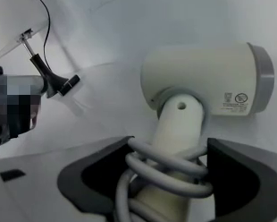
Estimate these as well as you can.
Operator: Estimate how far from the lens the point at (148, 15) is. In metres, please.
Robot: Looks like 0.268 metres.
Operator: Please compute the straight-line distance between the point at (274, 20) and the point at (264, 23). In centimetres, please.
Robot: Just about 2.9 centimetres.
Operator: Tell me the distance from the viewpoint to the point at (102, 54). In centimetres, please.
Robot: Maybe 40.9 centimetres.
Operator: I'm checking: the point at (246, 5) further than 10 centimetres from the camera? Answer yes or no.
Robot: Yes.
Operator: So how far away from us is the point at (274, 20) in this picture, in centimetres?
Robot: Close to 15.6 centimetres.
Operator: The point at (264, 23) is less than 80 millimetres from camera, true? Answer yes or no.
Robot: No.
